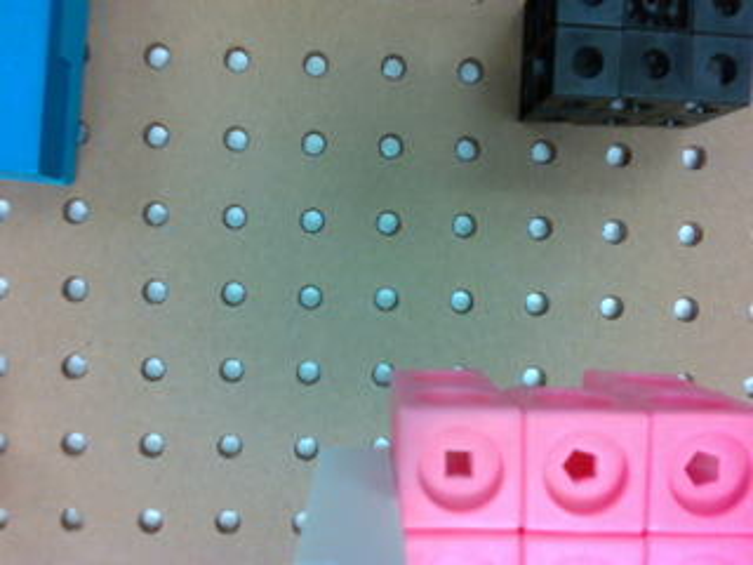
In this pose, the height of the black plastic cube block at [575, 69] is four centimetres.
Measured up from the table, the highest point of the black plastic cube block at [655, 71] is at four centimetres.
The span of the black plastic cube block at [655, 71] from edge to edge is two centimetres.
